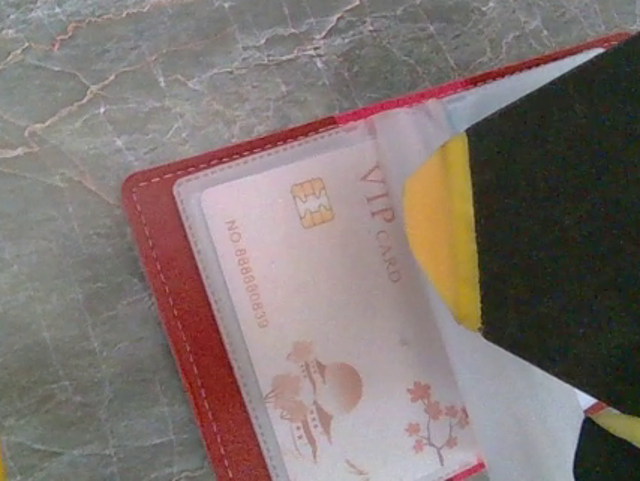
1. Of the two, point (639, 5) and the credit cards near (327, 343), which is closest to the camera? Format: JSON
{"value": "credit cards near (327, 343)"}
2. How far away from the viewer does point (589, 294) sit in m? Format: JSON
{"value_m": 0.089}
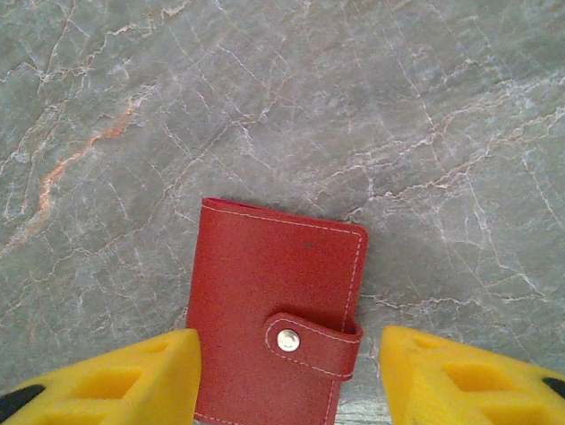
3. Of the two, point (217, 368) and point (457, 42), which is closest to the camera? Format: JSON
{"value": "point (457, 42)"}
4. How far away from the viewer does point (28, 377) sit in m? Format: JSON
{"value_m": 0.217}
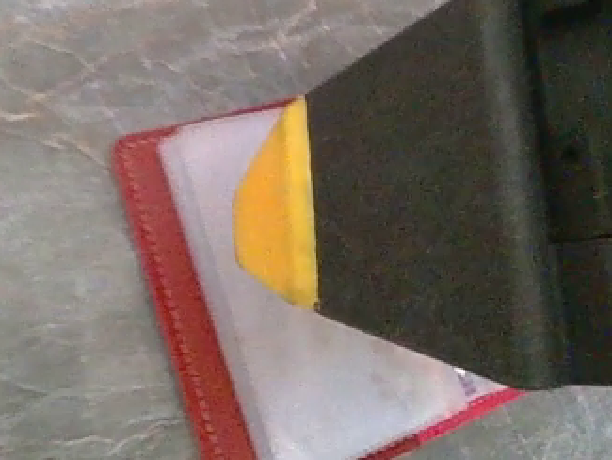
5. Of the two, the wallet near (322, 387) and point (539, 27), which is closest to the camera? Format: JSON
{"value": "point (539, 27)"}
6. How far away from the viewer does point (354, 402) sit in m? Format: JSON
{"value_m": 0.203}
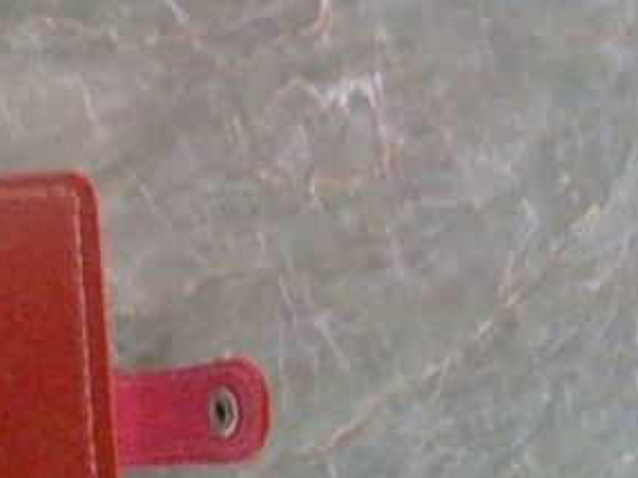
7. Of the two, point (445, 195) and point (315, 231), which is closest to the camera? Format: JSON
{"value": "point (315, 231)"}
8. How far away from the viewer does point (105, 204) sit in m? Format: JSON
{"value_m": 0.207}
